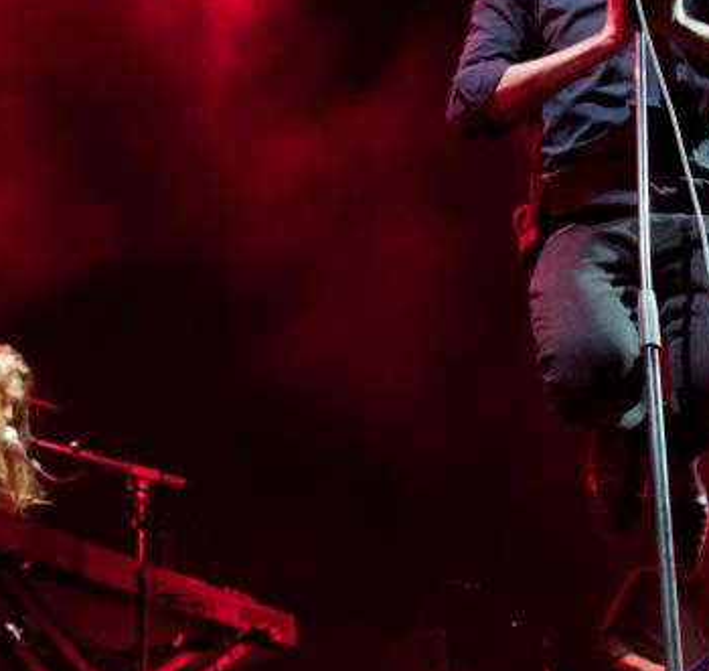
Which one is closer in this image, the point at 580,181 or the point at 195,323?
the point at 580,181

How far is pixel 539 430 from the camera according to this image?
7.10 meters

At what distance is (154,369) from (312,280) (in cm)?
103

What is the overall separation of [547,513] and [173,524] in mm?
2697

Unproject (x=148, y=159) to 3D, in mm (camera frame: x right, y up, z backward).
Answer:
(-1017, 871, -6439)

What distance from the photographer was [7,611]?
3.88 meters

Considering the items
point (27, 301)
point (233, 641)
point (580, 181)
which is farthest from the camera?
point (27, 301)

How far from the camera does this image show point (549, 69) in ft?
6.21

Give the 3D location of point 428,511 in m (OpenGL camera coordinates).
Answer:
(0.40, -0.96, -6.80)

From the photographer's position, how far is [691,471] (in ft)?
6.84

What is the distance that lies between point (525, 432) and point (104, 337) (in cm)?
242

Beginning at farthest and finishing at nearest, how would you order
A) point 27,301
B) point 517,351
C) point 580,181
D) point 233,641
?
1. point 517,351
2. point 27,301
3. point 233,641
4. point 580,181

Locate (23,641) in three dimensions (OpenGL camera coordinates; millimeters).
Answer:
(-1006, -934, -3850)

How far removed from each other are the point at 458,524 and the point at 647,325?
5.33 metres

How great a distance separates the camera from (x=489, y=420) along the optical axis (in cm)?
706

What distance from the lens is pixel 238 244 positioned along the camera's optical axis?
659cm

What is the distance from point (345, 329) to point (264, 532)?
1.23 meters

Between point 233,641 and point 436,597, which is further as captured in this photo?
point 436,597

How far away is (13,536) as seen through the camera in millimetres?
3487

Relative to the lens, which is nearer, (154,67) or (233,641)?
(233,641)

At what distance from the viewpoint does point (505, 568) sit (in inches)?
266

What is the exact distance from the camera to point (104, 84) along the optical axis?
6.43 meters

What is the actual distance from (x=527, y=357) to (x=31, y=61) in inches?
119
